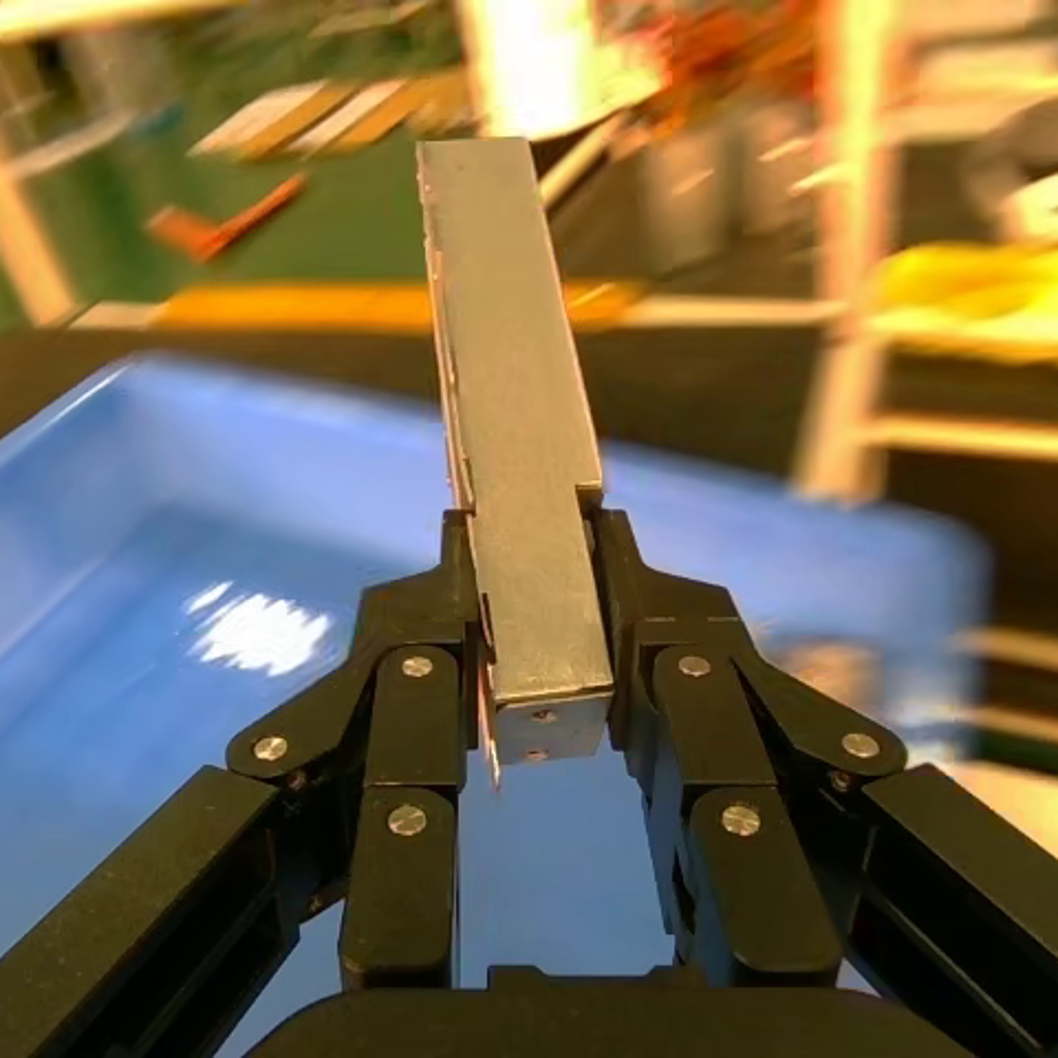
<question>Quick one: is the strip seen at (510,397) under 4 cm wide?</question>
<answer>yes</answer>
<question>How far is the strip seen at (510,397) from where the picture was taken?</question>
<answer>About 0.172 m from the camera.</answer>
